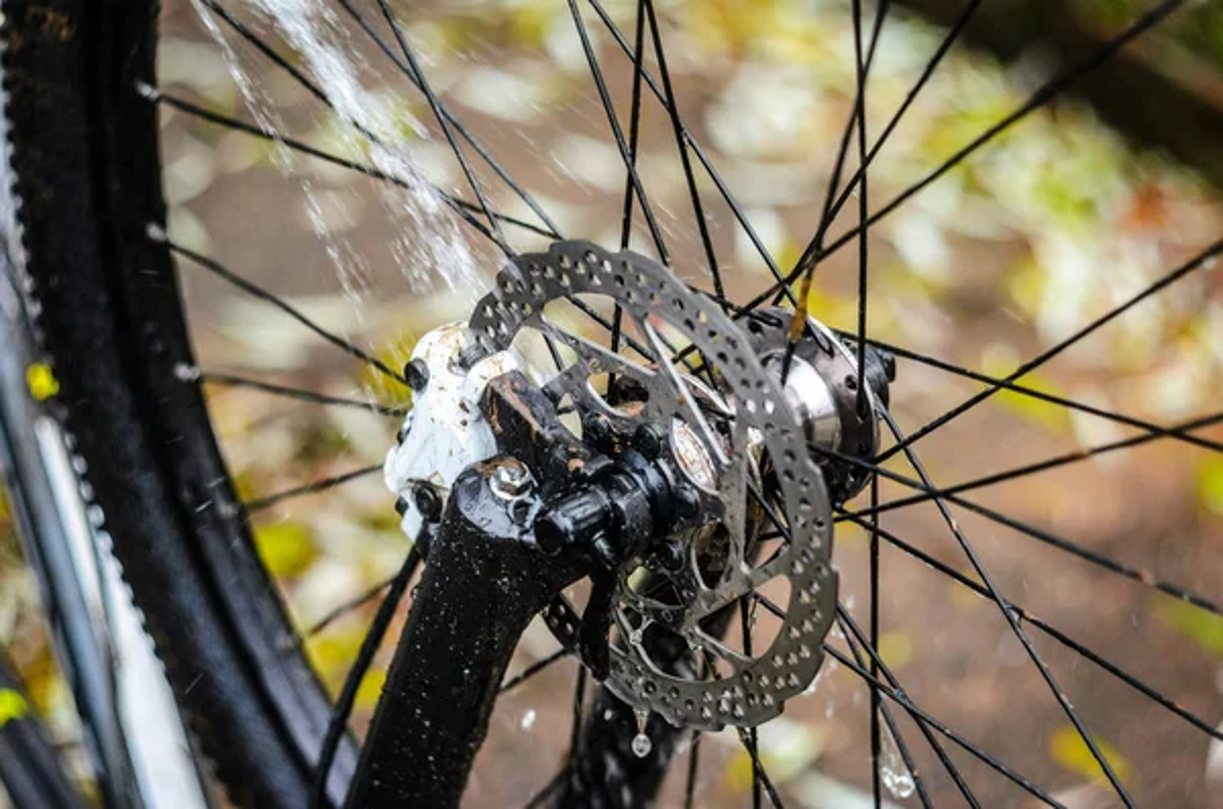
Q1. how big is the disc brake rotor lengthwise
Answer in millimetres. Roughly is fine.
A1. 156

